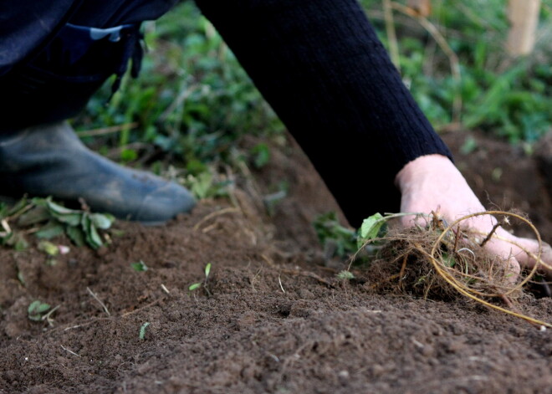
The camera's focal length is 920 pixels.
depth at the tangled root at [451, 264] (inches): 38
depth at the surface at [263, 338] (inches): 34
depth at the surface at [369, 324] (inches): 34
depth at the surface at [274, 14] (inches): 43
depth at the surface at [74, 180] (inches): 50
